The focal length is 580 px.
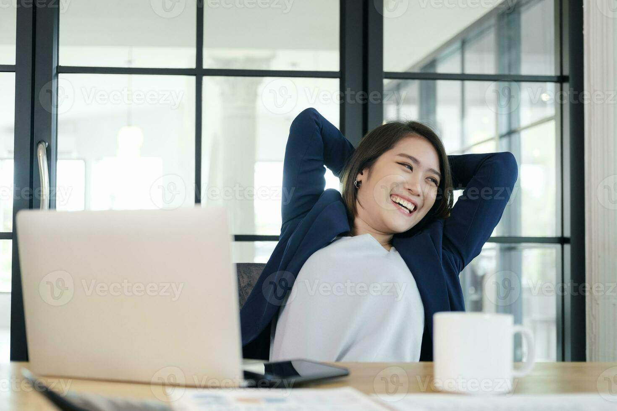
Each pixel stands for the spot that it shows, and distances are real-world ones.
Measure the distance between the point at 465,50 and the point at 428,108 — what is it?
131cm

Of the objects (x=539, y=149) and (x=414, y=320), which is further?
(x=539, y=149)

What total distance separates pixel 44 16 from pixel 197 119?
0.68 m

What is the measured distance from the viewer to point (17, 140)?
2.18 meters

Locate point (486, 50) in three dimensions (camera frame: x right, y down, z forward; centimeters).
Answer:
(82, -71, 269)

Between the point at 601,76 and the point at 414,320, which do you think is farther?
the point at 601,76

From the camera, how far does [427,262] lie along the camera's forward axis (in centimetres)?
142

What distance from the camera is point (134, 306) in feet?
2.24

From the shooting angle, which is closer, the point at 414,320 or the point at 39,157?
the point at 414,320

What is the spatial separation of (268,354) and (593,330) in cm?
142

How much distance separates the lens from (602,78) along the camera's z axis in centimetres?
220

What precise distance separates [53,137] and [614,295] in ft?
7.13

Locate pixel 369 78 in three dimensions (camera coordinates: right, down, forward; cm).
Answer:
(24, -50, 227)

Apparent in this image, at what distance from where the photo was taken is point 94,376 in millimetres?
725

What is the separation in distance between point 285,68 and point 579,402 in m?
1.88

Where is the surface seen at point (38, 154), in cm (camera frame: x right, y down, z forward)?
(-100, -19, 215)

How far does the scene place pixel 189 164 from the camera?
88.7 inches

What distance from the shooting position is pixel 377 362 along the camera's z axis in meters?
0.87

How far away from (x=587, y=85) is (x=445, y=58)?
59 cm

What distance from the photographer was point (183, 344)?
0.68 metres

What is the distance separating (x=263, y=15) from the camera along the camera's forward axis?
2.30 metres
